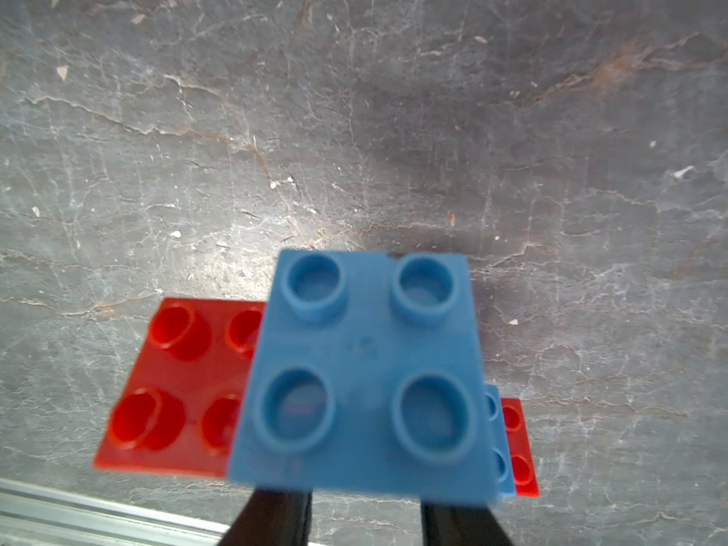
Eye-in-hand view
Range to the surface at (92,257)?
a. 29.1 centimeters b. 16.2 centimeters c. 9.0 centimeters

b.

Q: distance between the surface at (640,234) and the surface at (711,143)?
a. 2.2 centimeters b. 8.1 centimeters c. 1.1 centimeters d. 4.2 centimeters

d.

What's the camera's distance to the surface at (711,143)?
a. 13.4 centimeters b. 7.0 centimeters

a.

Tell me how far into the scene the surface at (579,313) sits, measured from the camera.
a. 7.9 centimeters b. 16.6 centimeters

b.

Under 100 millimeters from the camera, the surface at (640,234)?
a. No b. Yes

a.

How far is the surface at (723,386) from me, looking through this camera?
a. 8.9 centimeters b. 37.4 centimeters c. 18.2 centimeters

c.

